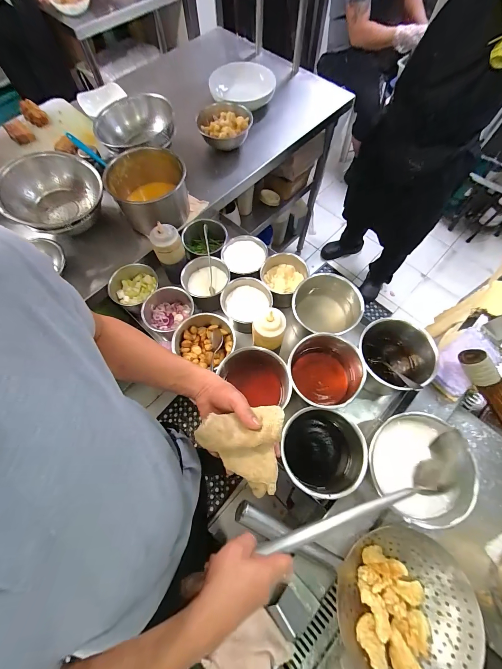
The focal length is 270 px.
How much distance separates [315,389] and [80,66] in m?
1.916

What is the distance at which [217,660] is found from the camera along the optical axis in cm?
44.3

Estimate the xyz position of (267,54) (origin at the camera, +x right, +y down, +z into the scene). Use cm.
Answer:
(5.8, -100.3, 98.4)

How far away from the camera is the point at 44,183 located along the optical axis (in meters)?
0.709

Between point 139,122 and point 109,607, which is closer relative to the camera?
point 109,607

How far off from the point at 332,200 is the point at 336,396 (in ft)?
5.234

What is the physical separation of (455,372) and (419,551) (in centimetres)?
36.6

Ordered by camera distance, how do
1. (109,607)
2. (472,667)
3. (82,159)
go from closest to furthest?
1. (109,607)
2. (472,667)
3. (82,159)

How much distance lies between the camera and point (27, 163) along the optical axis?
682 millimetres

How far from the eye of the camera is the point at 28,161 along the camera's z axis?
0.681m

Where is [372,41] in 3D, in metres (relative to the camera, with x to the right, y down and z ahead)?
(0.601, -1.455, 1.363)

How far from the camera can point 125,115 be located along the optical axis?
781 millimetres

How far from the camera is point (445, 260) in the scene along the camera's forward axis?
1.733 m

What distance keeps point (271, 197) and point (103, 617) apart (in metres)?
1.236

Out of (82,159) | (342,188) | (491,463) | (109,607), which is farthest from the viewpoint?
(342,188)

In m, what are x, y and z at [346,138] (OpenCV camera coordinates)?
(0.618, -1.273, 1.782)

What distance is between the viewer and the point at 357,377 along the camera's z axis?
21.57 inches

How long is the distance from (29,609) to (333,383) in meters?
0.567

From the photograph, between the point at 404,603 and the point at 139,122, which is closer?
the point at 404,603

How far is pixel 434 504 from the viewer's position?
478 millimetres

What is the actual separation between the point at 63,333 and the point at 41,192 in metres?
0.704

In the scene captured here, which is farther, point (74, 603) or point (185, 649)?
point (185, 649)

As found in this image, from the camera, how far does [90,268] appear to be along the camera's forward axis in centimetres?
74.4
